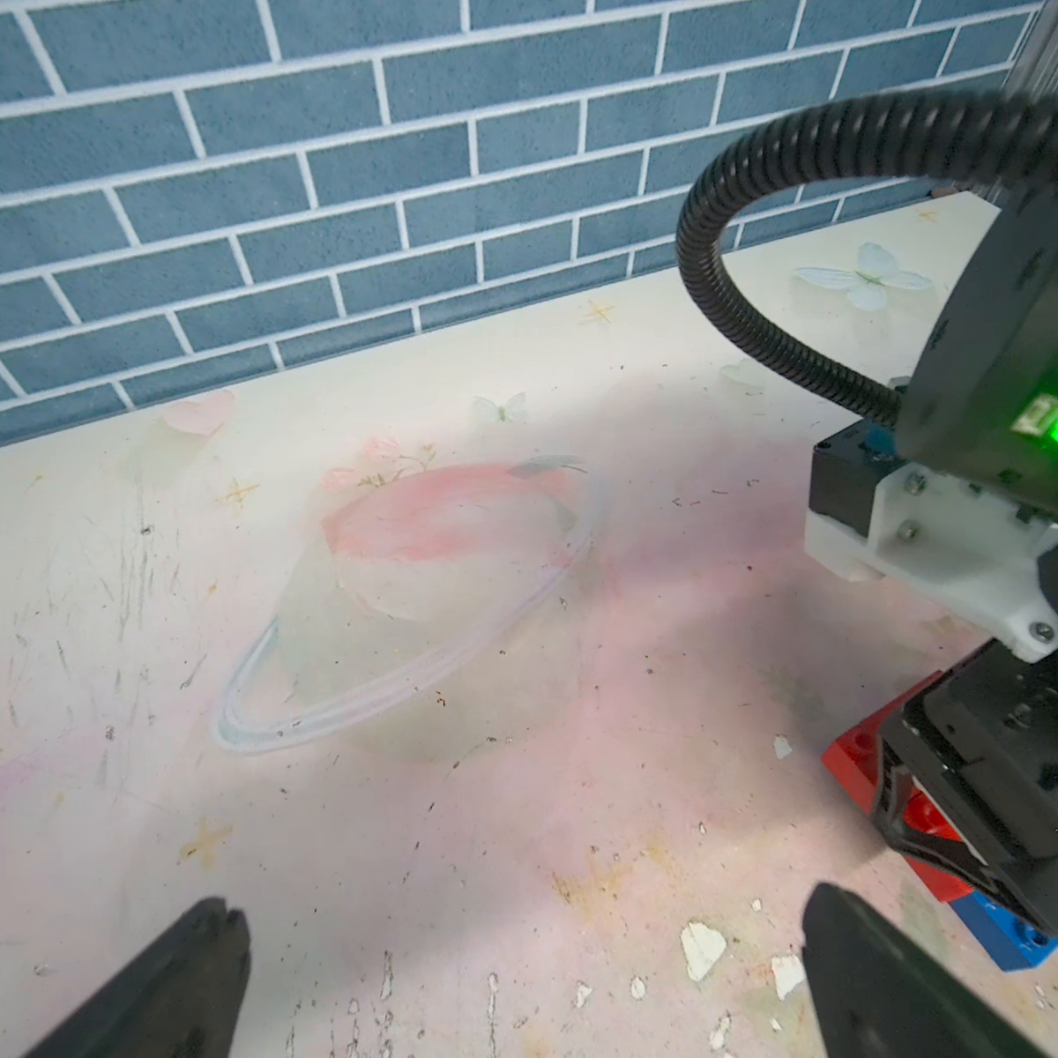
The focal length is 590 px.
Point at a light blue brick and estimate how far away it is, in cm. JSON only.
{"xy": [480, 75], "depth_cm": 40.6}
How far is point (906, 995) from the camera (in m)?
0.07
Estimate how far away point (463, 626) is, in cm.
33.8
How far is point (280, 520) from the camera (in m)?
0.38
